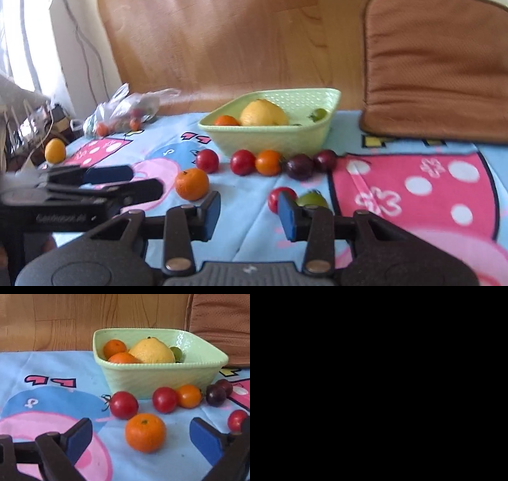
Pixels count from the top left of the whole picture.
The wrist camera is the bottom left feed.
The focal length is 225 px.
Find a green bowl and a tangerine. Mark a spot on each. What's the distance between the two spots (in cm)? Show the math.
Green bowl: pixel (163, 374), depth ≈ 24.6 cm
Tangerine: pixel (145, 432), depth ≈ 18.3 cm
Difference in the image plane ≈ 5.2 cm
Depth difference = 24.6 - 18.3 = 6.3 cm
Total distance = √(difference in the image plane² + depth difference²) = √(5.2² + 6.3²) = 8.2 cm
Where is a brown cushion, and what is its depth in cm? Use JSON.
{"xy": [243, 314], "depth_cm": 50.8}
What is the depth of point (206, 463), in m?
0.182
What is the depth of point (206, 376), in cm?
26.7
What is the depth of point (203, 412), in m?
0.253
